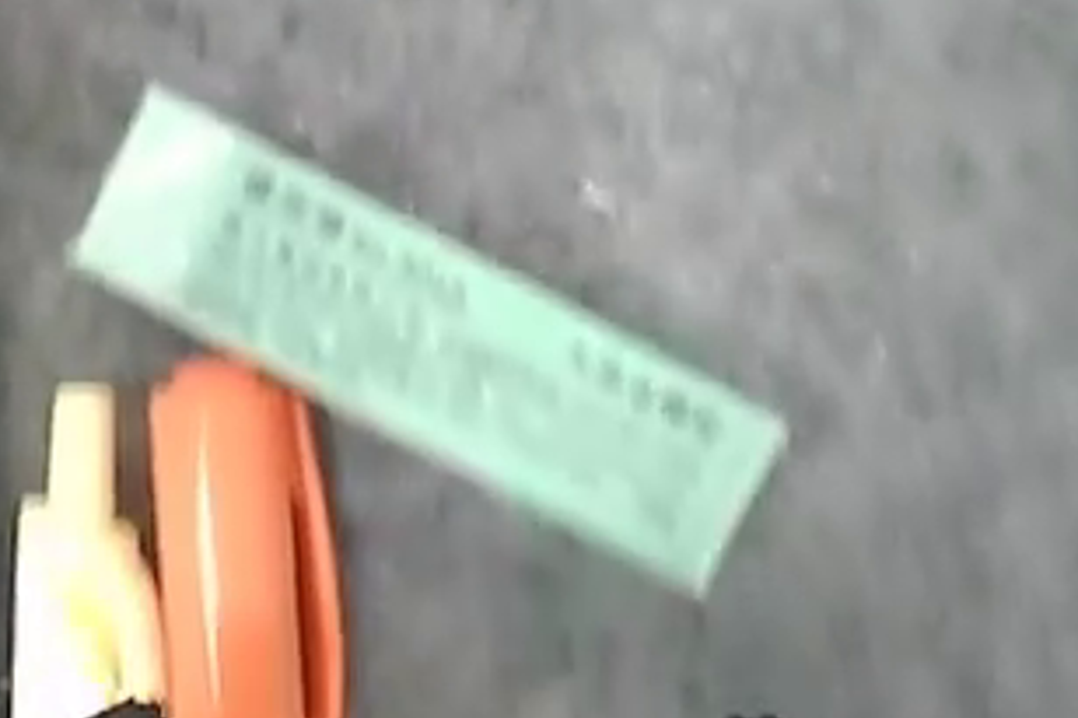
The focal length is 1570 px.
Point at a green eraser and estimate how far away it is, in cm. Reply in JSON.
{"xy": [418, 337], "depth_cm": 13.0}
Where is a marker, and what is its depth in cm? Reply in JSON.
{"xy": [246, 537], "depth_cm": 13.8}
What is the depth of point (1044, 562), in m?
0.149
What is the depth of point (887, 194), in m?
0.148
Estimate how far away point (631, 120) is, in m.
0.147
